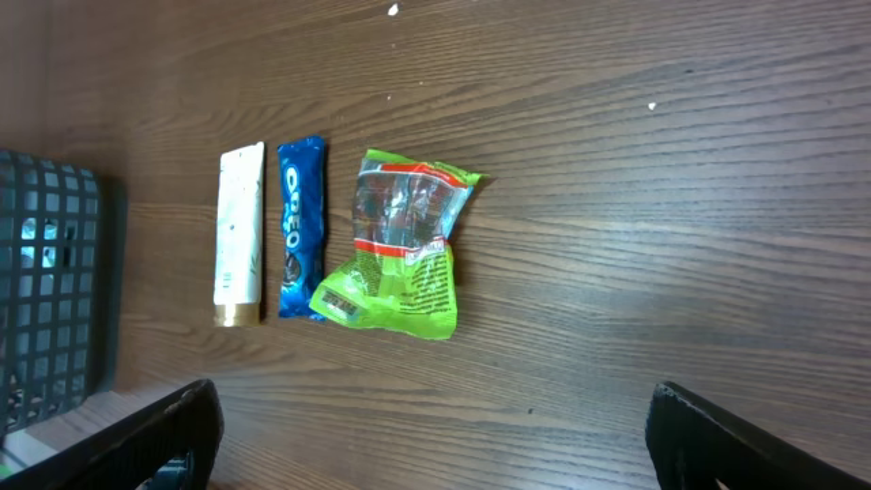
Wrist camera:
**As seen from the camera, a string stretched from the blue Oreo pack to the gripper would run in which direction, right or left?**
right

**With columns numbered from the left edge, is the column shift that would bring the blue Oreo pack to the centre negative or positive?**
positive

